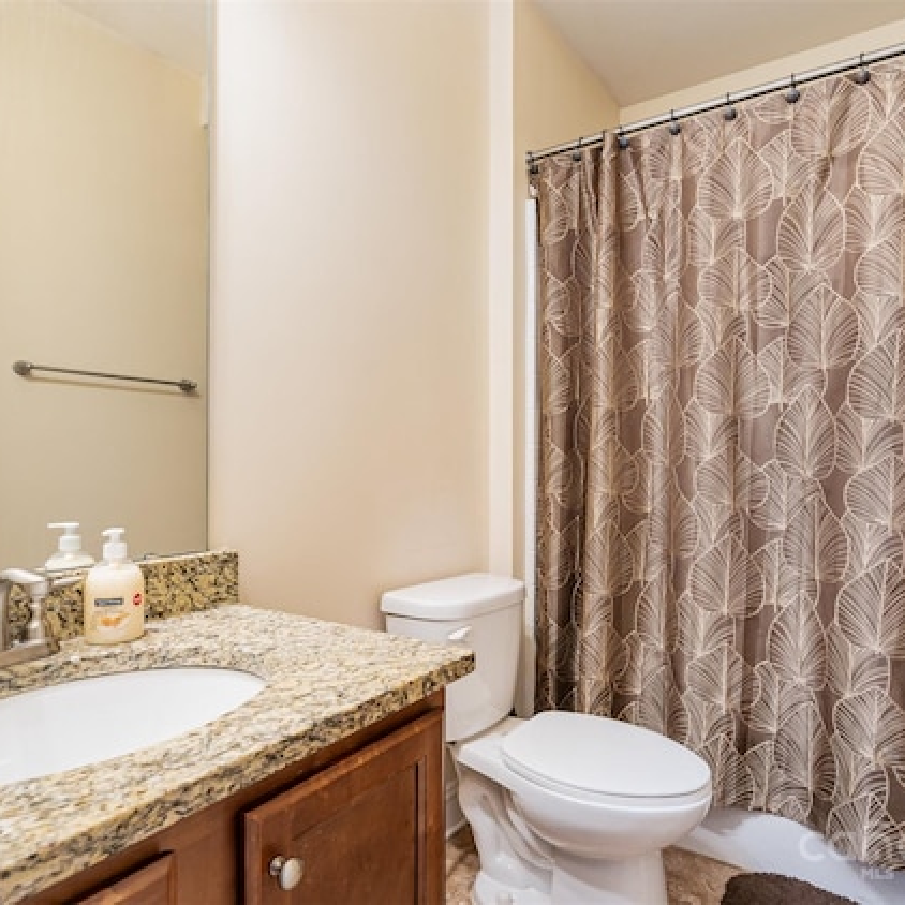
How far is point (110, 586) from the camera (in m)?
0.904
